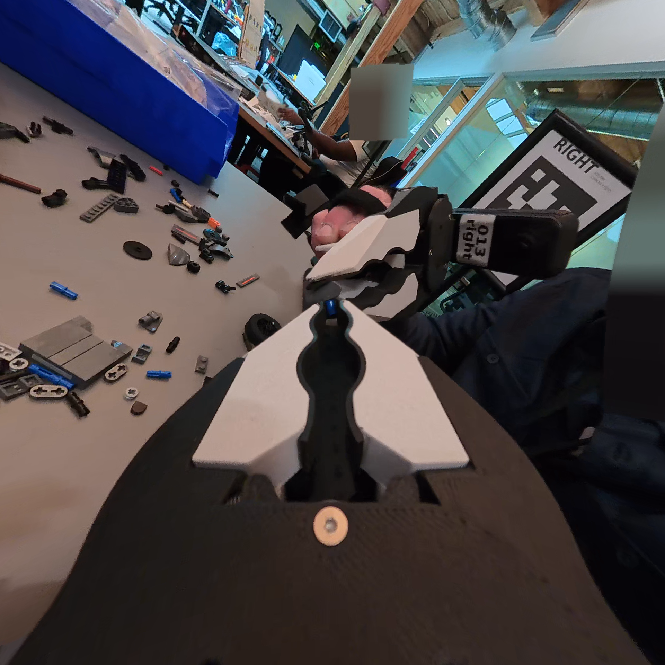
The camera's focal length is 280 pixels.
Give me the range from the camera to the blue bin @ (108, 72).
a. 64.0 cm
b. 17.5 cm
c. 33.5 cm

c

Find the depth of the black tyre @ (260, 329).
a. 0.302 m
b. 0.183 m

a

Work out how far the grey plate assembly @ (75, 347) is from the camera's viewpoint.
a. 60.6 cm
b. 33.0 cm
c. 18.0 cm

c

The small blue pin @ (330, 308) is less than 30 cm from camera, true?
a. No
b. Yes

b

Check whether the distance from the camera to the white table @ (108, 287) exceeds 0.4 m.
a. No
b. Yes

a

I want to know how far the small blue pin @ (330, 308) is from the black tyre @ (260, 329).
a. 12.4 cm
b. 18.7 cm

b

